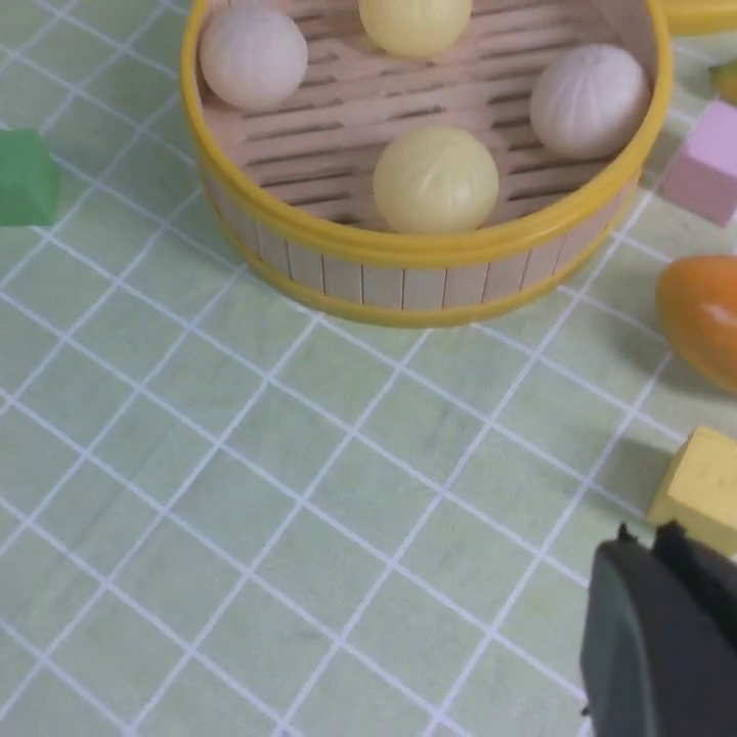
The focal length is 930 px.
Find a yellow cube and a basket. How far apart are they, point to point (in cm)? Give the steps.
Yellow cube: pixel (711, 489), depth ≈ 36.1 cm
Basket: pixel (426, 246), depth ≈ 38.6 cm
Gap in the image plane ≈ 14.5 cm
Depth gap = 38.6 - 36.1 = 2.5 cm
Straight-line distance = √(gap in the image plane² + depth gap²) = √(14.5² + 2.5²) = 14.7 cm
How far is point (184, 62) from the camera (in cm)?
44.1
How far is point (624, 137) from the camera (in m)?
0.410
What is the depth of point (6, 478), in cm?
43.7
